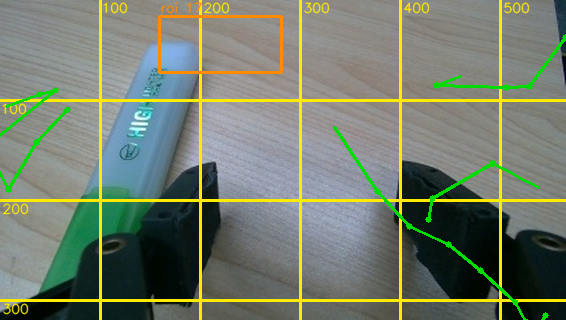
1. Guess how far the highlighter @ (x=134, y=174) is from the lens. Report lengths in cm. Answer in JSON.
{"estimate_cm": 10.1}
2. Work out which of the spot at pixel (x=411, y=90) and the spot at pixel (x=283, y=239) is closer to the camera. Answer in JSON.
{"estimate": "spot at pixel (x=283, y=239)"}
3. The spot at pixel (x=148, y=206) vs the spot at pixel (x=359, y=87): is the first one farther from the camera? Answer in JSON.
{"estimate": false}
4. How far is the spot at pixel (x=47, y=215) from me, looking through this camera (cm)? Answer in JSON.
{"estimate_cm": 10.7}
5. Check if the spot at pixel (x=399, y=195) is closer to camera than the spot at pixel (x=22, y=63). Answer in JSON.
{"estimate": true}
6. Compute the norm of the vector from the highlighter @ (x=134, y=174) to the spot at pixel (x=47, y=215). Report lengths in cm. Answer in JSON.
{"estimate_cm": 3.9}
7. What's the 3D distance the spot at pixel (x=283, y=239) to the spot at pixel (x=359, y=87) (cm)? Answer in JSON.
{"estimate_cm": 8.2}
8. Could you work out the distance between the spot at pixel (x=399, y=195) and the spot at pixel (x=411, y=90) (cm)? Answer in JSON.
{"estimate_cm": 7.3}
